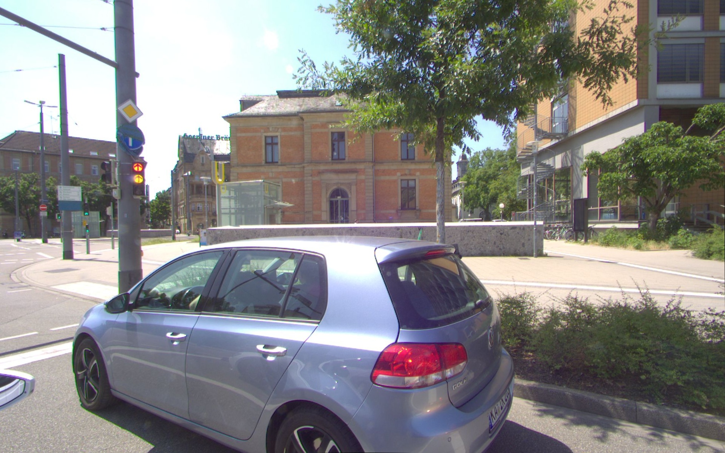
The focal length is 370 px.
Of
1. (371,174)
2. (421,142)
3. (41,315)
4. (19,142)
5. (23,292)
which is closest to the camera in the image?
(421,142)

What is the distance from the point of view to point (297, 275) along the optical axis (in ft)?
11.1

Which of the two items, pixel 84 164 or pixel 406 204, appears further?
pixel 84 164

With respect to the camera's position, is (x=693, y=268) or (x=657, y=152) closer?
(x=693, y=268)

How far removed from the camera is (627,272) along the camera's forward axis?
10152 millimetres

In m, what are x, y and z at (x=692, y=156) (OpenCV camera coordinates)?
(14.47, -3.25, 16.27)

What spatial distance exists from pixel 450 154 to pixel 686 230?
67.3 ft

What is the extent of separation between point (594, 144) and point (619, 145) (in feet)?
9.15

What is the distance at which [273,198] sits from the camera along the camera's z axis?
25.9 metres

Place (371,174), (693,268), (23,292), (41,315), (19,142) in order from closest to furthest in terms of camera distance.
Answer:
1. (41,315)
2. (23,292)
3. (693,268)
4. (371,174)
5. (19,142)

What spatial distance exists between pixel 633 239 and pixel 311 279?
842 inches

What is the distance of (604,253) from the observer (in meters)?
16.4

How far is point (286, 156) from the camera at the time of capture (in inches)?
1326

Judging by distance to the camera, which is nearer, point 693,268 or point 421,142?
point 421,142

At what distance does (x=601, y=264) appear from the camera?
40.0 ft

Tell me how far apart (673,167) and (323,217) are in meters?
23.7

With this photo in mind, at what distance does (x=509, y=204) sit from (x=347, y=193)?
17.7 m

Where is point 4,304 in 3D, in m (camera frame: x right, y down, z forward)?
(-7.72, 1.48, 7.99)

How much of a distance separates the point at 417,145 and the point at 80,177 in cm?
9147

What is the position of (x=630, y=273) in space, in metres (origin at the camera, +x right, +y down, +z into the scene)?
(7.30, 1.04, 10.12)

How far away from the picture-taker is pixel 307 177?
32749 millimetres

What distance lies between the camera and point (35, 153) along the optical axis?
230 feet

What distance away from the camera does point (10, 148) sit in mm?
67512
